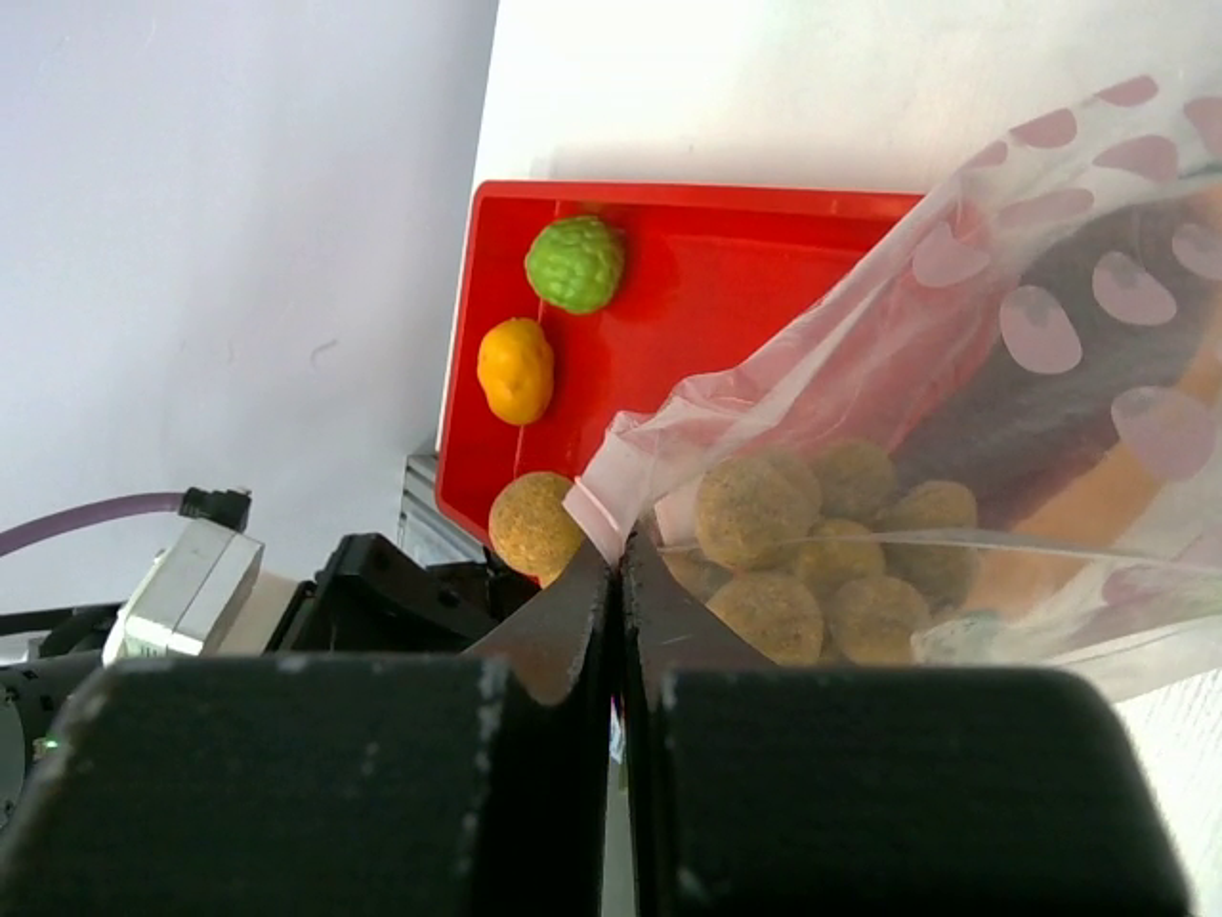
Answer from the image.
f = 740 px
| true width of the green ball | 7 cm |
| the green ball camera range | 55 cm |
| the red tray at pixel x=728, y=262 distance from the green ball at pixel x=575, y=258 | 11 cm |
